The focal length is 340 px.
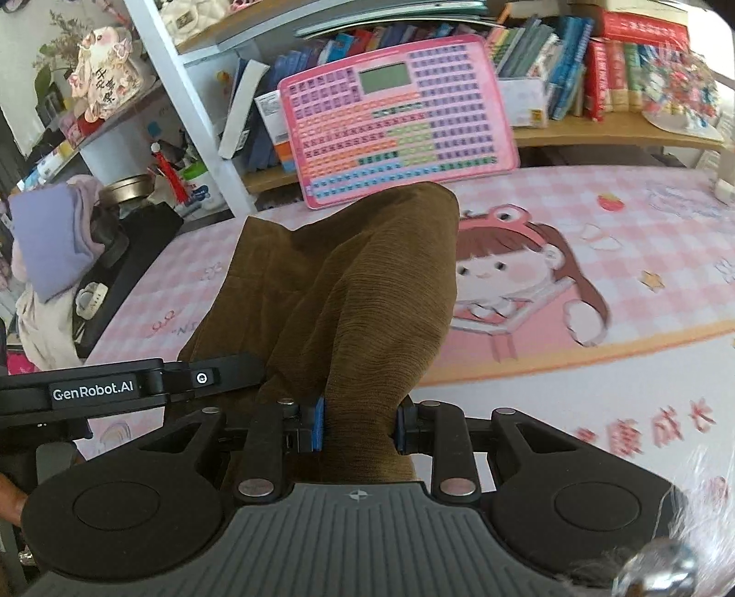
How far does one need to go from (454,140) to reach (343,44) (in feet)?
0.769

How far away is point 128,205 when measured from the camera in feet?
2.104

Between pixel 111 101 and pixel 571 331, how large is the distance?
748 millimetres

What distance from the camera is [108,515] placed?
0.040 metres

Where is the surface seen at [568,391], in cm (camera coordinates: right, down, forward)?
(15.0, 6.0, 20.1)

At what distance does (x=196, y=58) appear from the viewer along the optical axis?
0.422 metres

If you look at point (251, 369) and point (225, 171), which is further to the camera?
point (225, 171)

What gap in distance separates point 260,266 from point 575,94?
56.9cm

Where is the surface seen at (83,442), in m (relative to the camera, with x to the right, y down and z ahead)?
(-0.340, 0.172, 0.305)

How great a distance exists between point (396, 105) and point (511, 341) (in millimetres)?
358

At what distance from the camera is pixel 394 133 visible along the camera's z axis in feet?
1.422

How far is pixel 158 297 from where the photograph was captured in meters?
0.480

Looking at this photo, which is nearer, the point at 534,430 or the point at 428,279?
the point at 534,430

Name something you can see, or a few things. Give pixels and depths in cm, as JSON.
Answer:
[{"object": "mat", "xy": [597, 358], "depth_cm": 20.7}, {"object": "white shelf post", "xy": [193, 110], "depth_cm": 44.1}, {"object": "pink keyboard toy", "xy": [395, 120], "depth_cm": 42.7}]

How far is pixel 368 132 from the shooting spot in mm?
440

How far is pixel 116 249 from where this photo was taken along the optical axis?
1.772 ft

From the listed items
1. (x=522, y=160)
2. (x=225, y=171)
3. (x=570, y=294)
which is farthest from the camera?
(x=225, y=171)

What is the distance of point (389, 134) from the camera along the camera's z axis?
1.428 ft
